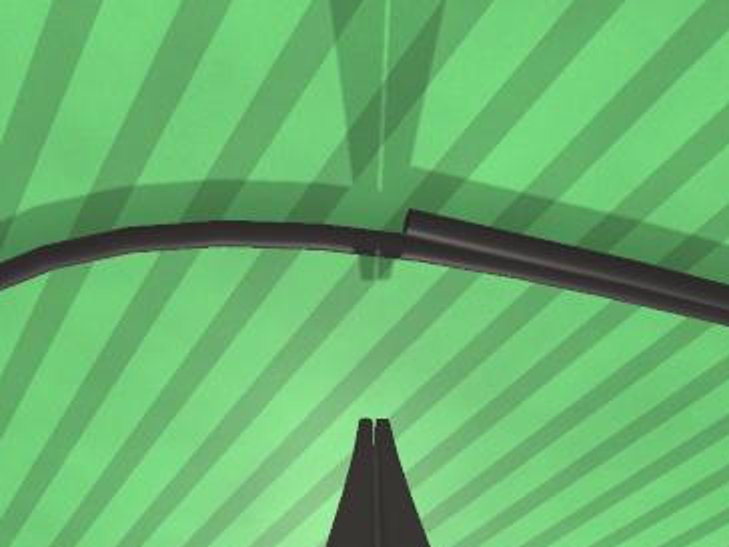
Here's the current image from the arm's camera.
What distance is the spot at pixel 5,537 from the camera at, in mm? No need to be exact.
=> 187 mm
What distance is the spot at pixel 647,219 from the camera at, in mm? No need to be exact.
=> 130 mm
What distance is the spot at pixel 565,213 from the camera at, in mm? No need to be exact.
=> 128 mm
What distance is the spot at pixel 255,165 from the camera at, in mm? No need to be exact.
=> 120 mm
